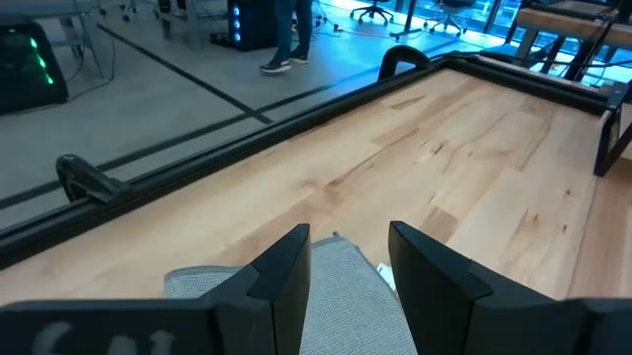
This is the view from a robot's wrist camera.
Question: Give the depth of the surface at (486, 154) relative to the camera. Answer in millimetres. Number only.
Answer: 436

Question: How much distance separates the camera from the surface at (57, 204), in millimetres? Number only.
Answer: 1414

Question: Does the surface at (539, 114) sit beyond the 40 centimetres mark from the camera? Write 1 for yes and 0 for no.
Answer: 1

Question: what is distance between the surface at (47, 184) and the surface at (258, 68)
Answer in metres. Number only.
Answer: 1.968

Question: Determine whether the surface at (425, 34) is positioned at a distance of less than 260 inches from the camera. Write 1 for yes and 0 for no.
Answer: 1

